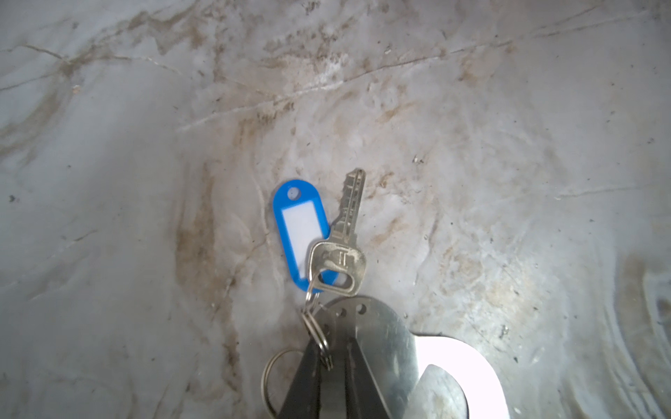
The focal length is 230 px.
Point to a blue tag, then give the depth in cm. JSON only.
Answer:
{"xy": [300, 224], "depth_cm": 10.5}

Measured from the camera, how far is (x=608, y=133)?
102 mm

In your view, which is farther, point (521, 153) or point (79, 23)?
point (79, 23)

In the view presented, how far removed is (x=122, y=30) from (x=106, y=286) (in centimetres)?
13.2

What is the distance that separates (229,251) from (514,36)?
165 millimetres

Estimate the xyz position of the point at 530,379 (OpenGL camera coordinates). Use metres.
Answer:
(0.080, -0.059, -0.093)

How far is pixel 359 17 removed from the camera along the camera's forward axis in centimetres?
12.0

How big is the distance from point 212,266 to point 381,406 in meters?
0.09

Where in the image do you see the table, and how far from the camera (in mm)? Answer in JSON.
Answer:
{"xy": [145, 145], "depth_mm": 122}

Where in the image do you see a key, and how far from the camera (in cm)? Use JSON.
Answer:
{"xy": [343, 254], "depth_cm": 10.3}

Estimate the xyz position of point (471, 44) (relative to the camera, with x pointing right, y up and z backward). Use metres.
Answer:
(0.068, 0.079, -0.112)

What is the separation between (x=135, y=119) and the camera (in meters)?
0.12

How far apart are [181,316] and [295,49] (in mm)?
135

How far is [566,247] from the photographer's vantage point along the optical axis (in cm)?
9.8

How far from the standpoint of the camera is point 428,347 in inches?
3.84

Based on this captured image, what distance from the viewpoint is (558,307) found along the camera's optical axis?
0.10 meters

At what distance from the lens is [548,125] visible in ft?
0.34

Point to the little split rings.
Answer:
(316, 332)

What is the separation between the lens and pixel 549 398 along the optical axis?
9.2cm

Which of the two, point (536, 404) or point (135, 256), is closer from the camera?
point (536, 404)

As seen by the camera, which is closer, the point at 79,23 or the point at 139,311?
the point at 139,311
